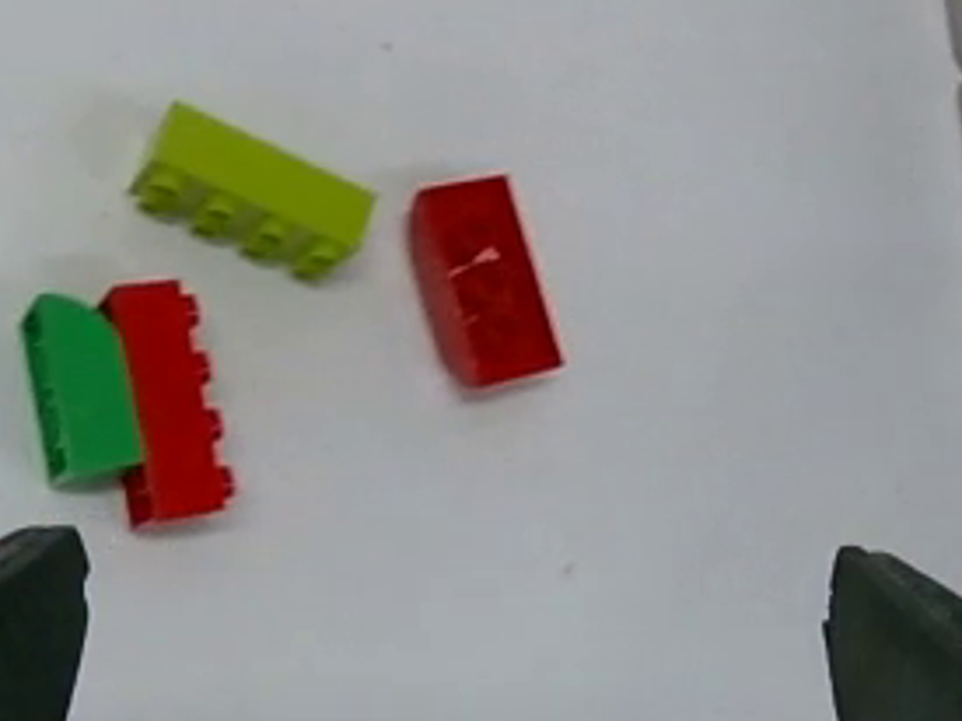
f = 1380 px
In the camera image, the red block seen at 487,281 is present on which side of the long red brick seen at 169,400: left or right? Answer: right
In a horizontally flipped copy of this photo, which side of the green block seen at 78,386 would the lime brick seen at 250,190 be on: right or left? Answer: left
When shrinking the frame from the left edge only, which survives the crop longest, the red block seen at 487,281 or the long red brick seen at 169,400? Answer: the red block
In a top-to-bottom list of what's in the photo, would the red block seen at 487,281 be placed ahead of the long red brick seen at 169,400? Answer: yes
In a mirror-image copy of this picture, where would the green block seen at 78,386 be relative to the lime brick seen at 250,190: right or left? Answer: right
